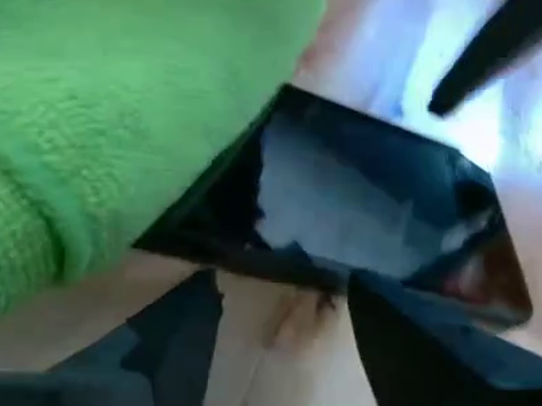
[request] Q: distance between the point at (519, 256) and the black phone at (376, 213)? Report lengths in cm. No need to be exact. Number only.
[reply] 7
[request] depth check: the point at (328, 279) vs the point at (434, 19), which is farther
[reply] point at (434, 19)
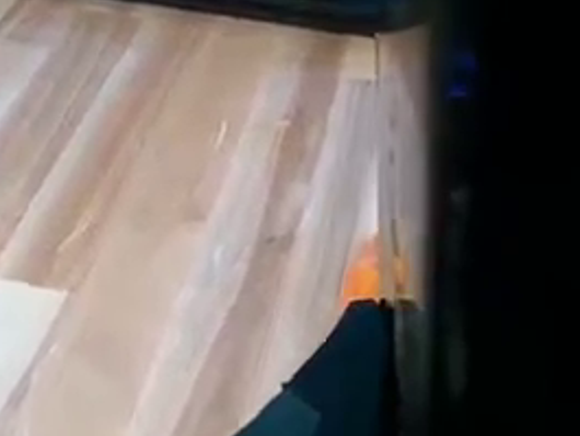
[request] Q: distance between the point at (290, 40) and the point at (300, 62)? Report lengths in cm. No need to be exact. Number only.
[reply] 2
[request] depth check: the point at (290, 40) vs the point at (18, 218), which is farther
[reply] point at (290, 40)
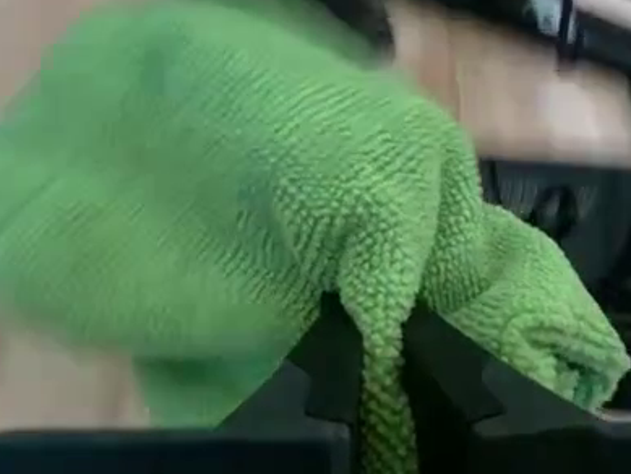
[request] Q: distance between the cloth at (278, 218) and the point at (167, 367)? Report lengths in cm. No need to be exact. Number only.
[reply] 4
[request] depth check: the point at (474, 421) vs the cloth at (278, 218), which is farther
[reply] cloth at (278, 218)
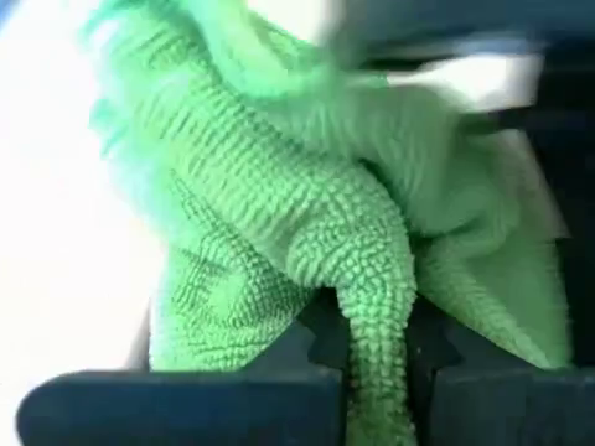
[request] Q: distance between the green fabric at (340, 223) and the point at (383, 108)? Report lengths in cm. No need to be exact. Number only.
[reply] 3
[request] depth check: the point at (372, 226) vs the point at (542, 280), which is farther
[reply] point at (542, 280)
